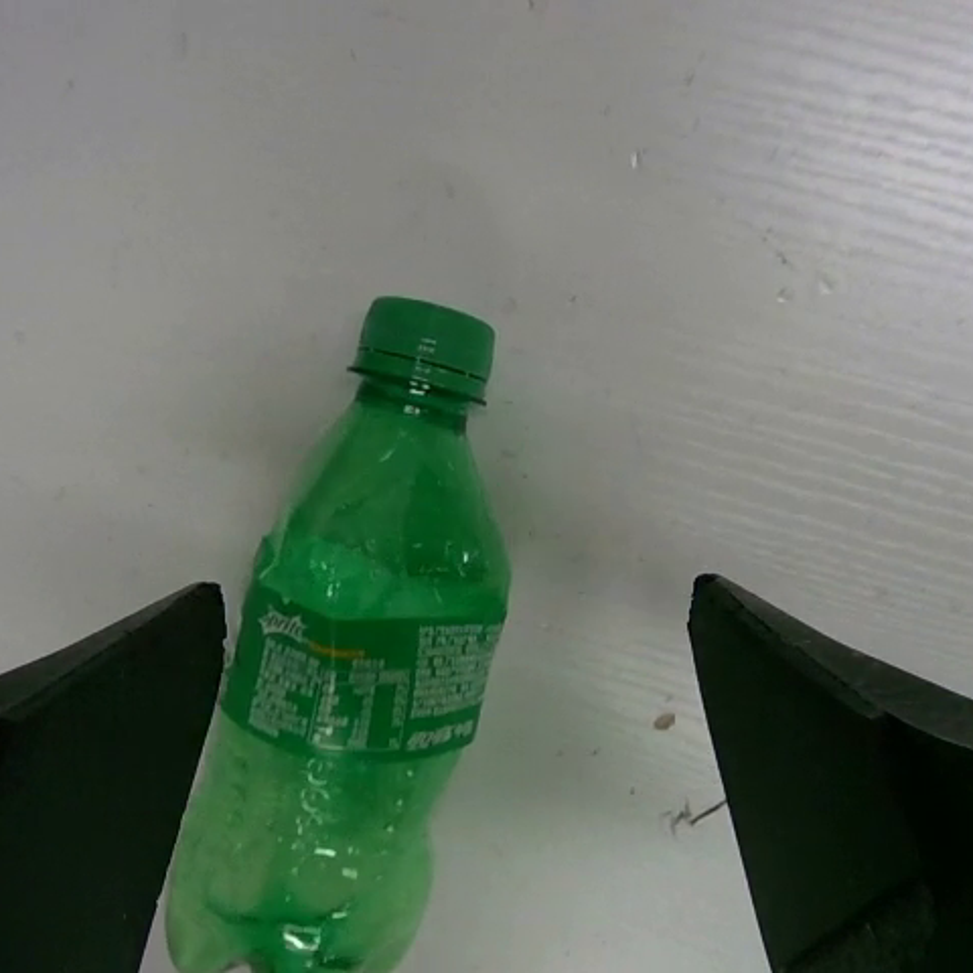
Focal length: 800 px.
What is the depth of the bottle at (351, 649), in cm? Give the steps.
Real size ≈ 5.3 cm
Endpoints: (242, 620), (483, 685)
Apparent size = √((483 - 242)² + (685 - 620)²) = 250 px
Distance from the camera = focal length × real size / apparent size = 800 × 5.3 / 250 = 17.0 cm
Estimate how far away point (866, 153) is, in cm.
16.6
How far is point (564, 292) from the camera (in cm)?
18.5
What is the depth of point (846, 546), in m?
0.183
